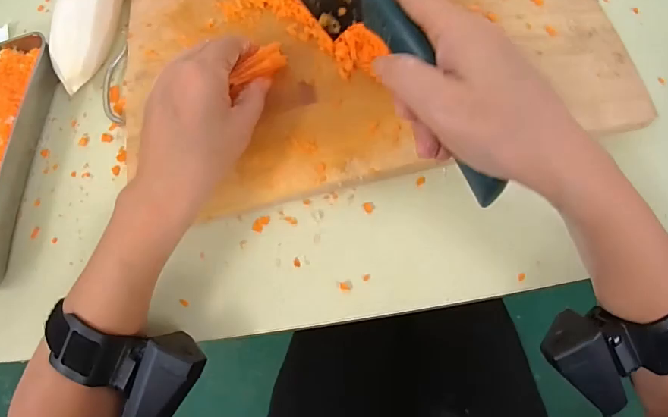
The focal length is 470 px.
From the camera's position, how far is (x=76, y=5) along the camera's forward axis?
33.9cm

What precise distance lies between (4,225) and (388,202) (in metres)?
0.310

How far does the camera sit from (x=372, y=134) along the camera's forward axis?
11.53 inches

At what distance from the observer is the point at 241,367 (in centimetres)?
97.8

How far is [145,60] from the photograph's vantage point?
346mm

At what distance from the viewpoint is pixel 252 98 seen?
286mm

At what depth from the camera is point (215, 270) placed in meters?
0.299

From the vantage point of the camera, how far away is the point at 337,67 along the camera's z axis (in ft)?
1.014

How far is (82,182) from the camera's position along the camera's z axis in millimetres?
342

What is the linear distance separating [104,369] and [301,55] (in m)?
0.242

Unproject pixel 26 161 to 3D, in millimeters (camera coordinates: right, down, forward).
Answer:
(-269, -51, 349)

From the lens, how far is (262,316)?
284mm

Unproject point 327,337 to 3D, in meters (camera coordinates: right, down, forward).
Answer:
(-0.007, 0.152, 0.538)

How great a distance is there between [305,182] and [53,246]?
0.703ft

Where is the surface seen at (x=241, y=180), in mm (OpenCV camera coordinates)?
(-59, -18, 295)
